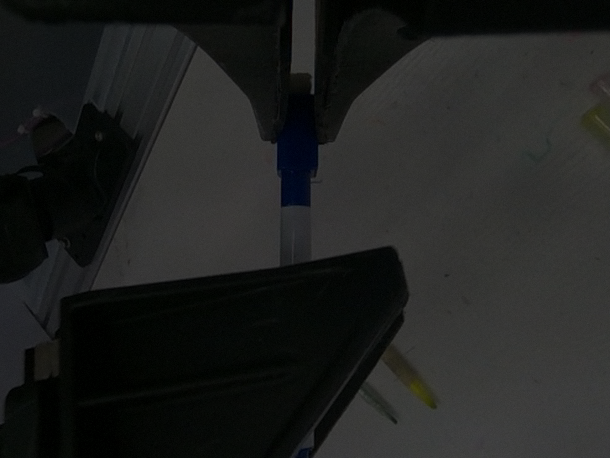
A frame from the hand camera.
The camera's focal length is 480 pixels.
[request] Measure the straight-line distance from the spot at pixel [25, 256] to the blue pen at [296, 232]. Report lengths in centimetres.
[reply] The distance is about 35.2 cm.
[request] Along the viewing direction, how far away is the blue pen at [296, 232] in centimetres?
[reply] Approximately 13.9 cm.
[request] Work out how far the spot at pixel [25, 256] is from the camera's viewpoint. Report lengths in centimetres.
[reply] 39.6 cm.
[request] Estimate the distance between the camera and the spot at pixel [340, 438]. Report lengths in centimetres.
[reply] Depth: 43.9 cm.
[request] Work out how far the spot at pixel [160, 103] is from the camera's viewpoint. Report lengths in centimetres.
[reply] Close to 40.0 cm.
